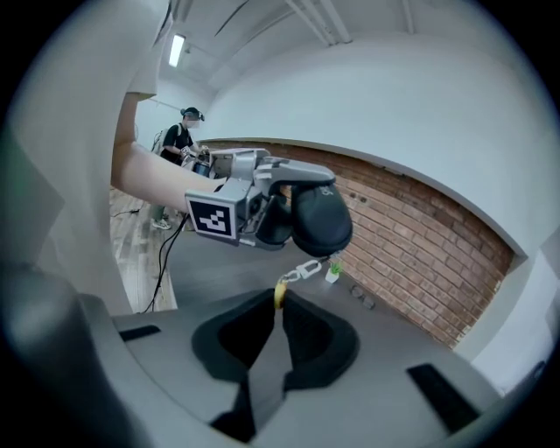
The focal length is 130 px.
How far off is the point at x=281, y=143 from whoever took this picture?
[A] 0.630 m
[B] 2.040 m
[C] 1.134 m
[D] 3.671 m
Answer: C
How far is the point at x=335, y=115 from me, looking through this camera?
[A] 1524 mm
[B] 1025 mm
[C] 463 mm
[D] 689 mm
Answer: D
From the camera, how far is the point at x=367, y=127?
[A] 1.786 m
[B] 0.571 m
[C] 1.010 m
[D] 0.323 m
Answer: B
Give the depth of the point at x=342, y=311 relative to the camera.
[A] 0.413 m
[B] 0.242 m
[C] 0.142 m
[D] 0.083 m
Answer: A
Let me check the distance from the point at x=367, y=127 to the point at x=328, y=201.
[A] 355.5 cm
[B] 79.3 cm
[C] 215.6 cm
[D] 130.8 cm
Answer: B
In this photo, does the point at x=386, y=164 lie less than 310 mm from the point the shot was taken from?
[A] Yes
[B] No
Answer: B
